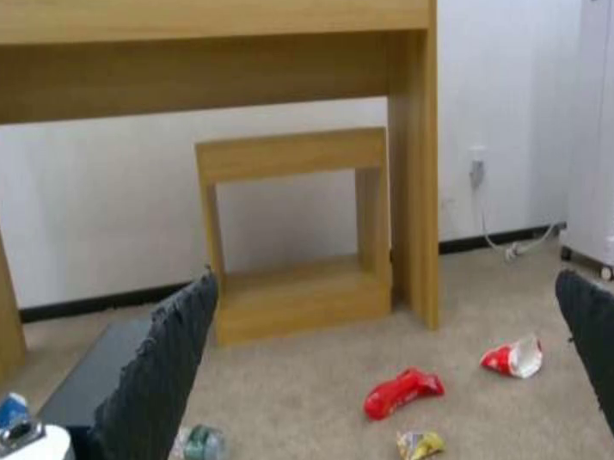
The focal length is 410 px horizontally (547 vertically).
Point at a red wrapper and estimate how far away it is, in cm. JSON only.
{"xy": [411, 385], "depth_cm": 99.1}
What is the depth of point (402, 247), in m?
1.484
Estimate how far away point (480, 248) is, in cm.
202.9
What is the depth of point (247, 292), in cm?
144.9
